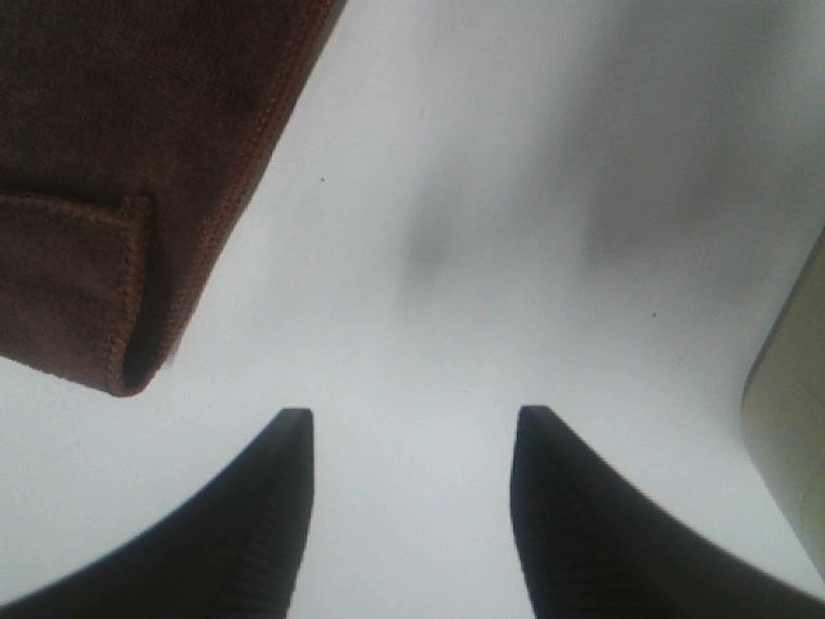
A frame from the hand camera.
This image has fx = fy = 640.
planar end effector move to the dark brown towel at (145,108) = Left: 6.2 centimetres and up: 5.7 centimetres
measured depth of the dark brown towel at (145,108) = 15.3 centimetres
